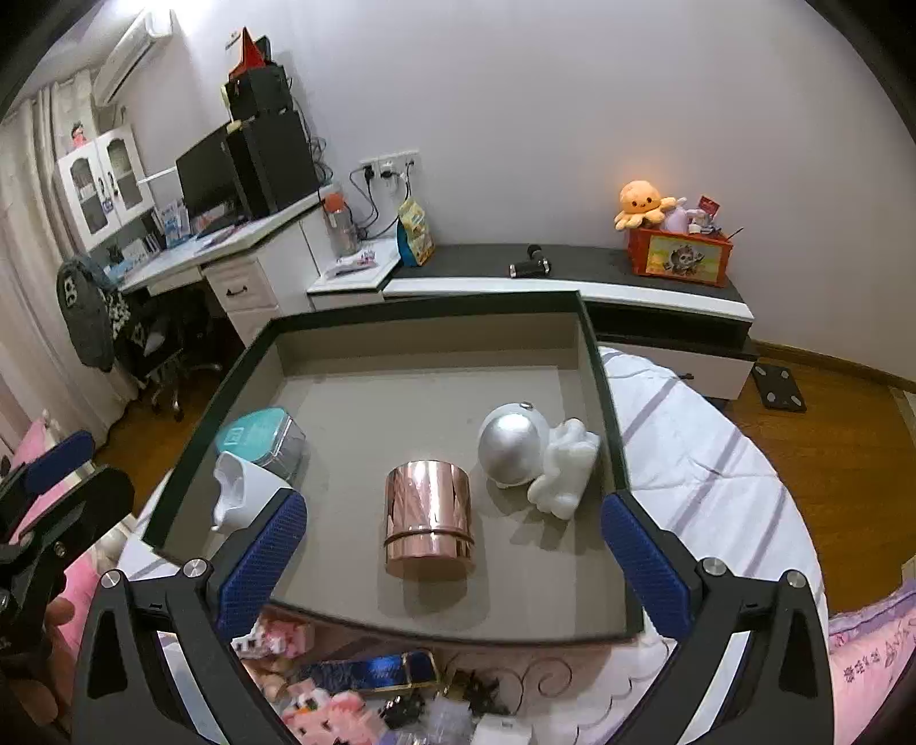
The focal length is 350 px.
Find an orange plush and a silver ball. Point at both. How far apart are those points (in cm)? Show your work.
Orange plush: at (640, 200), depth ≈ 81.4 cm
Silver ball: at (513, 430), depth ≈ 18.3 cm
Offset across the image ≈ 78.4 cm
Depth offset = 81.4 − 18.3 = 63.1 cm
Total distance = √(offset across the image² + depth offset²) = √(78.4² + 63.1²) = 100.6 cm
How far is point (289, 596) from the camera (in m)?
0.17
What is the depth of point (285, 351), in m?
0.32
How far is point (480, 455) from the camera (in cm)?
19.4
